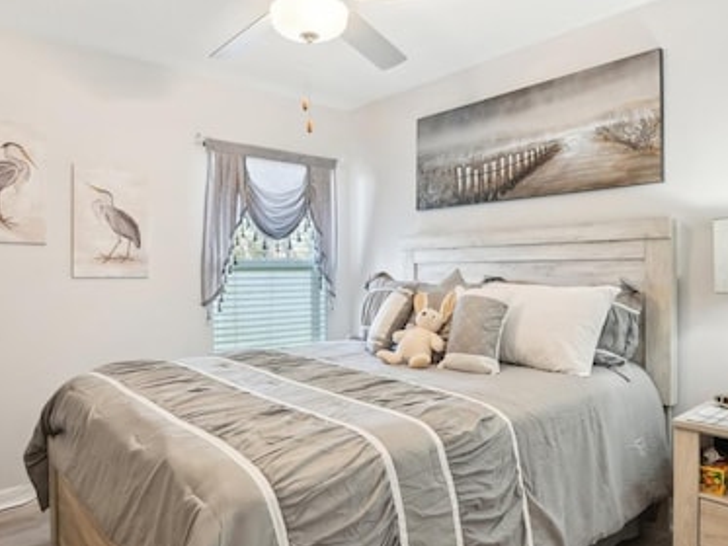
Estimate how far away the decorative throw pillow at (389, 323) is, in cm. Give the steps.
Endpoints: (410, 289), (370, 352)
Actual span ≈ 40.3 cm
Apparent span = √((410 − 370)² + (352 − 289)²) = 75 px
Focal length ≈ 540 px
Distance = focal length × actual span ÷ apparent span = 540 × 40.3 ÷ 75 = 290.2 cm
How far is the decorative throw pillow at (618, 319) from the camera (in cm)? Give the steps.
Endpoints: (634, 286), (611, 368)
Actual span ≈ 39.7 cm
Apparent span = √((634 − 611)² + (368 − 286)²) = 85 px
Distance = focal length × actual span ÷ apparent span = 540 × 39.7 ÷ 85 = 252.2 cm
